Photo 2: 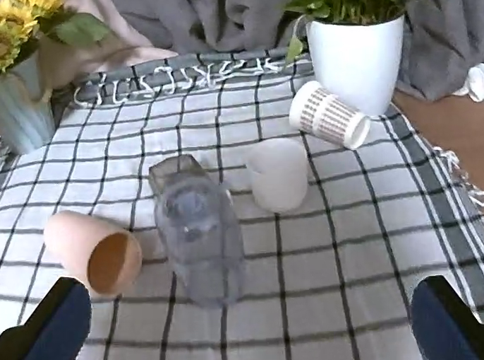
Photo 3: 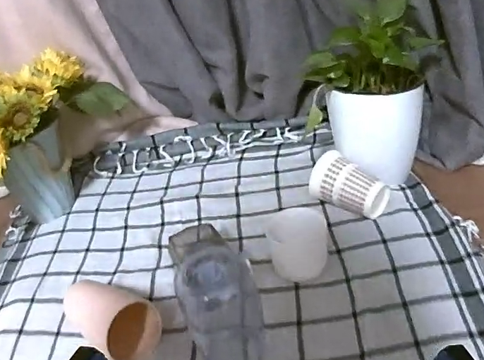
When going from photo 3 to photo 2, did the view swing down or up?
down

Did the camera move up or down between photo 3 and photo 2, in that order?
down

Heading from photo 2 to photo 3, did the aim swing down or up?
up

